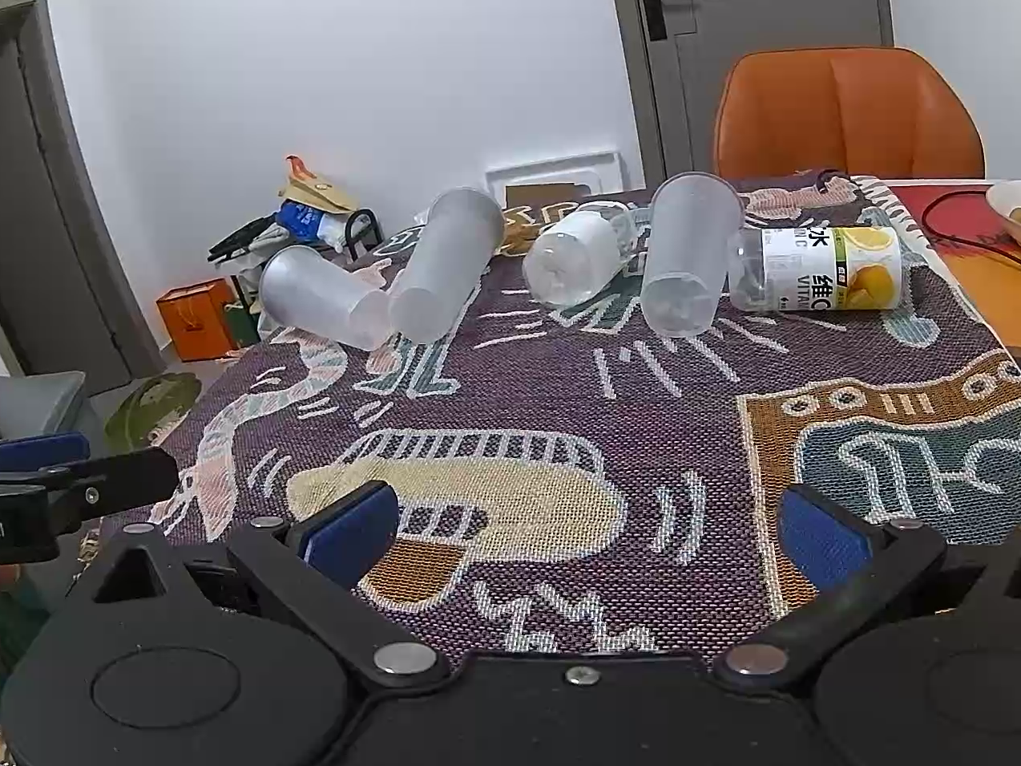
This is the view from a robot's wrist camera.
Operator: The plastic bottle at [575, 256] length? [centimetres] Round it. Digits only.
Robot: 11
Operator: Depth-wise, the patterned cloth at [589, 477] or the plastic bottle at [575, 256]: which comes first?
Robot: patterned cloth
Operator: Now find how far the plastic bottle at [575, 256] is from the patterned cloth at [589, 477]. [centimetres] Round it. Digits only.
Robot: 22
